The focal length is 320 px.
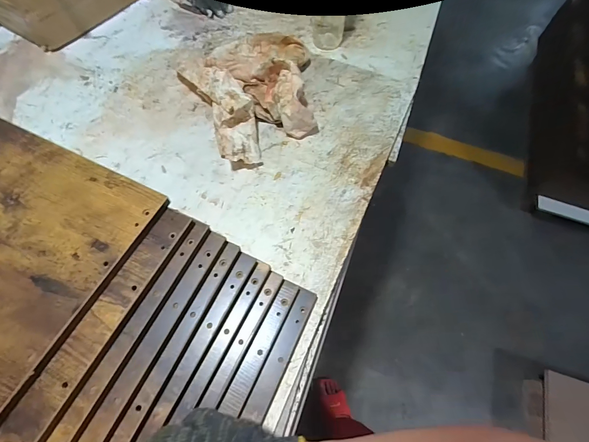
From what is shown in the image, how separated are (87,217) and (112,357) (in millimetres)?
146

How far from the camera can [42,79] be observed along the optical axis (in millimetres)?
598

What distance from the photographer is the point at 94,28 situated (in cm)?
66.5

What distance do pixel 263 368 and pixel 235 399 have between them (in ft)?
0.14

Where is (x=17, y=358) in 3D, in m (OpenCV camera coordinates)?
(-0.240, 0.119, 0.275)

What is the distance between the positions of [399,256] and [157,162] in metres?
1.15

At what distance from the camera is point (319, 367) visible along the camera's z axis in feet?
3.99

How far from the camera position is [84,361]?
0.940ft

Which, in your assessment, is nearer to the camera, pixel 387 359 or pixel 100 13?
pixel 100 13

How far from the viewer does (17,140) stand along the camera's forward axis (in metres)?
0.38

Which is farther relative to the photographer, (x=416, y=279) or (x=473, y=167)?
(x=473, y=167)

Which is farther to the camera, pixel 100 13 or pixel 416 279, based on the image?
pixel 416 279

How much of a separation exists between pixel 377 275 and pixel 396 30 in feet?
2.98

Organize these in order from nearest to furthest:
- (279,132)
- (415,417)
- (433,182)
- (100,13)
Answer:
(279,132) → (100,13) → (415,417) → (433,182)

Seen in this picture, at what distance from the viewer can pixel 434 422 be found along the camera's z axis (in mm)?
1099

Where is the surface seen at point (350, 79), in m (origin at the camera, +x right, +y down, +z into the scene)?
(0.109, -0.274, 0.616)

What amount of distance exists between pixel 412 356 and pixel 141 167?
1.16 m

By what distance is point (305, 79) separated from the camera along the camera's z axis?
2.029 ft

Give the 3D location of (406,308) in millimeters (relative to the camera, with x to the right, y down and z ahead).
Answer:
(460, 362, 1312)

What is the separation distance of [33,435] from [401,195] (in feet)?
5.94

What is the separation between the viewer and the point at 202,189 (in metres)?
0.50

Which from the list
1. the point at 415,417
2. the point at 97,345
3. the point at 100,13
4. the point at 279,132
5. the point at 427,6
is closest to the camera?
the point at 97,345

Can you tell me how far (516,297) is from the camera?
1.40 m
